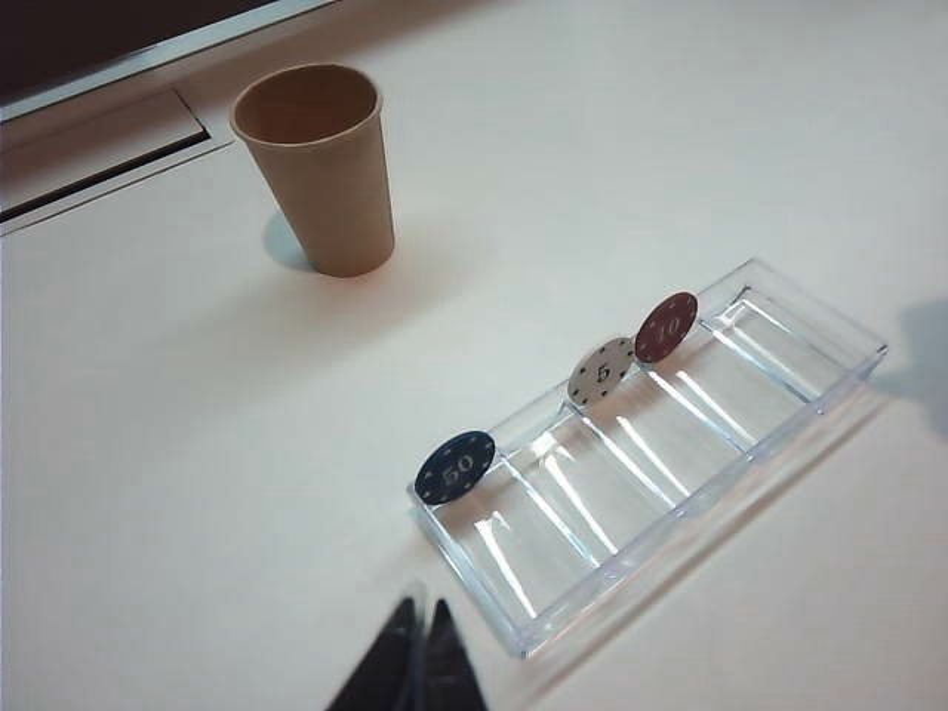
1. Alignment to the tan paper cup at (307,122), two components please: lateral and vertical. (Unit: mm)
90 millimetres left, 14 millimetres up
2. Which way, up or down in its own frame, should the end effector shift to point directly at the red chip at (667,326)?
down
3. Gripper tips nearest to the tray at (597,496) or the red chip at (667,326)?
the tray
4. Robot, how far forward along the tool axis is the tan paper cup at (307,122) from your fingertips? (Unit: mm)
314 millimetres
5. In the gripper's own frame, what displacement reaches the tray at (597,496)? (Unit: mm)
55 millimetres right, 113 millimetres down, 159 millimetres forward
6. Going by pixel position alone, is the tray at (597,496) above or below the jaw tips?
above
